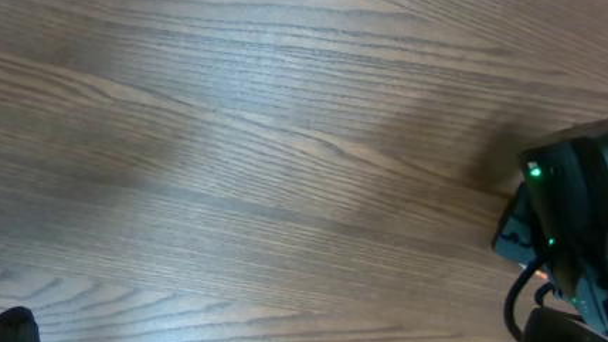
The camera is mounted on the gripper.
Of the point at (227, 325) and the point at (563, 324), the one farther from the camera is the point at (227, 325).
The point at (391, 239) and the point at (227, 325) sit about 17.2 centimetres from each other.
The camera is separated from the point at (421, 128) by 42.9 centimetres.
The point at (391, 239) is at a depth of 44.3 centimetres.
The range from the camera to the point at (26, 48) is 31.5 centimetres.
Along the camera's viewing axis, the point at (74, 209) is 34.7 centimetres out.
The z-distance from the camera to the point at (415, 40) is 40.9 centimetres.
